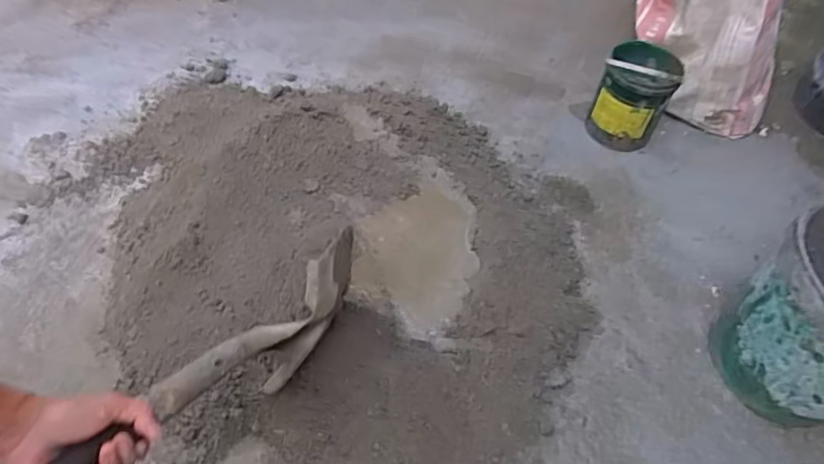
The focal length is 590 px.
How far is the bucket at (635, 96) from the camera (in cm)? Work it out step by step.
Edge pixels: (660, 46), (602, 145)
True span ≈ 26.2 cm
Span in the image = √((660 - 602)² + (145 - 46)²) = 115 px
Depth = focal length × true span / span in the image = 590 × 26.2 / 115 = 134.4 cm
